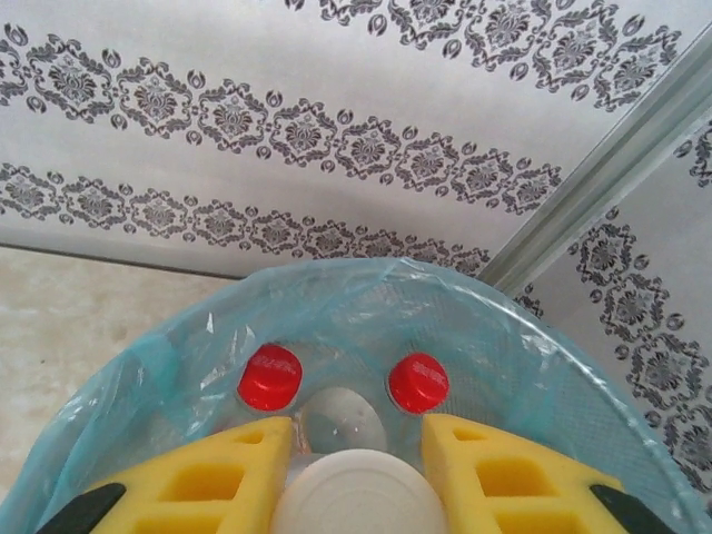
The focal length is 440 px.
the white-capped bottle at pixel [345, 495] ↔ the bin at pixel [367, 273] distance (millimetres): 139
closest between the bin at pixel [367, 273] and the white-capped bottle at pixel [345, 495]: white-capped bottle
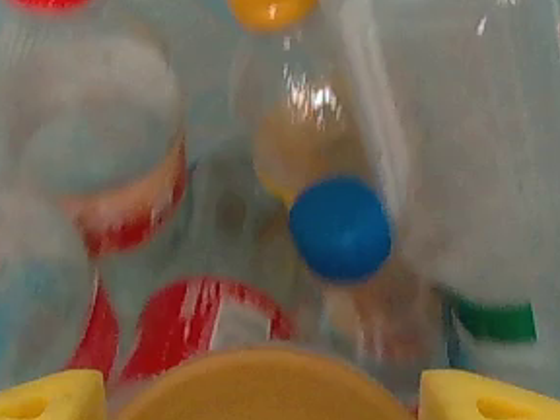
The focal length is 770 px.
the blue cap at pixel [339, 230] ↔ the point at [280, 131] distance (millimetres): 43
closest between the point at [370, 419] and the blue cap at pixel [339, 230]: point at [370, 419]
